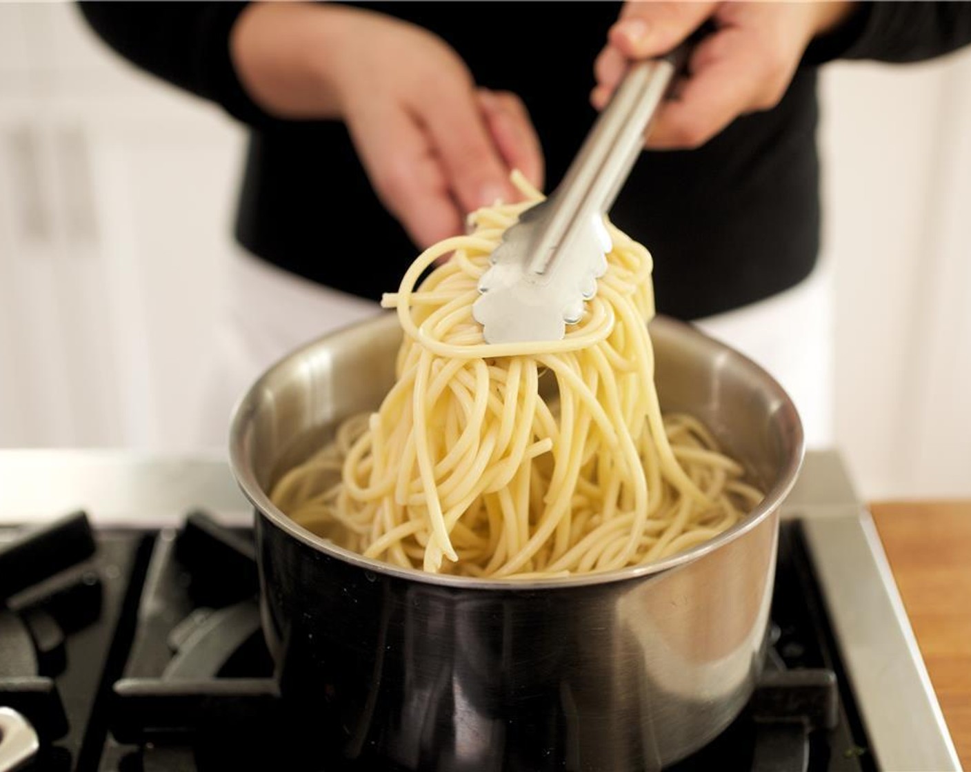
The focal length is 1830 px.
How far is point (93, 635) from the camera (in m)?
0.740
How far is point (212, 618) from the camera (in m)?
0.736
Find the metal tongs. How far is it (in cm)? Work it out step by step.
Location: (571, 221)
Edges: (501, 341), (685, 44)
Apparent span = sqrt((685 - 501)^2 + (341 - 44)^2) = 349 px
True span ≈ 12.8 cm
Depth = focal length * true span / apparent span = 1830 * 12.8 / 349 = 67.1 cm
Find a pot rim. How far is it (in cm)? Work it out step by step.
Location: (505, 582)
Edges: (237, 482), (789, 489)
Apparent span = sqrt((789 - 237)^2 + (489 - 482)^2) = 552 px
True span ≈ 18.1 cm
Depth = focal length * true span / apparent span = 1830 * 18.1 / 552 = 60.0 cm
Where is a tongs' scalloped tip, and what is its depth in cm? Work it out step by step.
Location: (543, 287)
Edges: (483, 335), (603, 221)
Apparent span = sqrt((603 - 483)^2 + (335 - 221)^2) = 166 px
True span ≈ 6.0 cm
Depth = focal length * true span / apparent span = 1830 * 6.0 / 166 = 66.1 cm
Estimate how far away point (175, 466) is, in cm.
86.7
